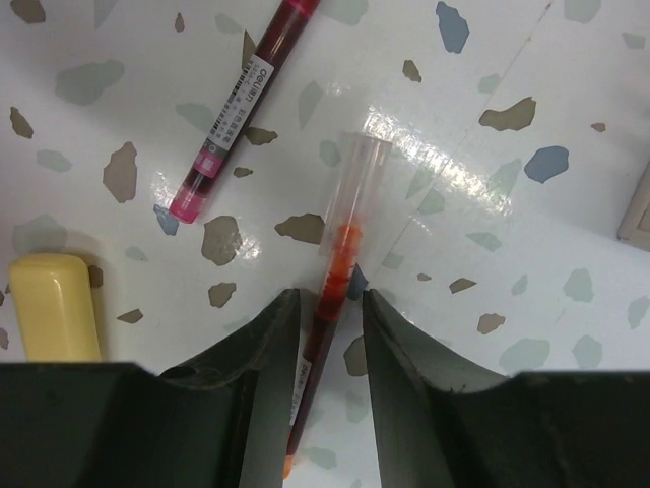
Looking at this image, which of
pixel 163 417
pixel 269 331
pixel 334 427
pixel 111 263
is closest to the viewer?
pixel 163 417

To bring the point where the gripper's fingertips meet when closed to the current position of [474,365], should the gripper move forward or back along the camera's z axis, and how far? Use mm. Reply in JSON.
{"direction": "back", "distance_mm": 71}

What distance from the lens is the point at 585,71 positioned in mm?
132

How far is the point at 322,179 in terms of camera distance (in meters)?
0.140

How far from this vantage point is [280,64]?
0.125 metres

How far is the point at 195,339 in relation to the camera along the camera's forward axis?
0.512 feet

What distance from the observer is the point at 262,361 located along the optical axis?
80 millimetres

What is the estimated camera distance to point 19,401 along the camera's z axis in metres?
0.033

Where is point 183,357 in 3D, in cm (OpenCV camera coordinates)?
(-6.0, 4.3, 15.8)

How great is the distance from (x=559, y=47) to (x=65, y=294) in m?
0.183

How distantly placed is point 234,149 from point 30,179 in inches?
2.87

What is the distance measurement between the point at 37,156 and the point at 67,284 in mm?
46

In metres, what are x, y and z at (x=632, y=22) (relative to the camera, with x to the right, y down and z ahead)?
(0.097, -0.074, 0.128)

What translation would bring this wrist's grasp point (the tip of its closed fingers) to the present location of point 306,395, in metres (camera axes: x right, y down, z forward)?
(-0.009, 0.040, 0.010)

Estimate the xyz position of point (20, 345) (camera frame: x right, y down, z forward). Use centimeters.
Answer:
(-12.3, 3.7, 15.5)

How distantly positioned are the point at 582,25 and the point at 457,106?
46 mm

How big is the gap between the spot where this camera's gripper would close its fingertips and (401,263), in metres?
0.030

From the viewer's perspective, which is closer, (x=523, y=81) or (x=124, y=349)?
(x=523, y=81)

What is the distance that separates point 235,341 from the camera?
0.093 metres

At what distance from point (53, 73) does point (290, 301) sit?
0.107 m

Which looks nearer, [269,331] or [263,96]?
[269,331]

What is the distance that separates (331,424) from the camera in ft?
0.553

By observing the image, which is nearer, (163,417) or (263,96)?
(163,417)

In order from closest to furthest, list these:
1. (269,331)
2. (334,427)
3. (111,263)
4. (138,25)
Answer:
(269,331) < (138,25) < (111,263) < (334,427)

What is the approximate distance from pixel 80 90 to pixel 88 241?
2.03 inches

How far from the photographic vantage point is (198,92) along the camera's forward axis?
131mm

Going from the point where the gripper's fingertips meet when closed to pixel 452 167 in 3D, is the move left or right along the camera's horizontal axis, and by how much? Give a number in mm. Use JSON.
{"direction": "right", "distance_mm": 43}
